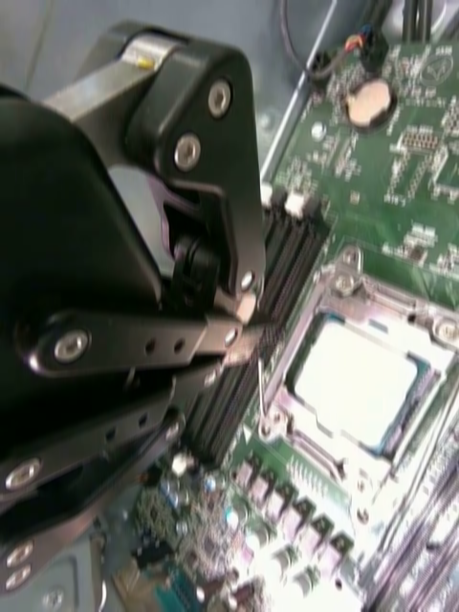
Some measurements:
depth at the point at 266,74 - 17.9 centimetres.
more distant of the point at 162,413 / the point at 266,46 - The point at 266,46.
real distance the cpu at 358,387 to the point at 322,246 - 6.8 centimetres.
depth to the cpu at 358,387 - 15.4 centimetres.
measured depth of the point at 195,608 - 19.8 centimetres.
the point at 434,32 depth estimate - 17.3 centimetres.
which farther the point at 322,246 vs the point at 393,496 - The point at 322,246.
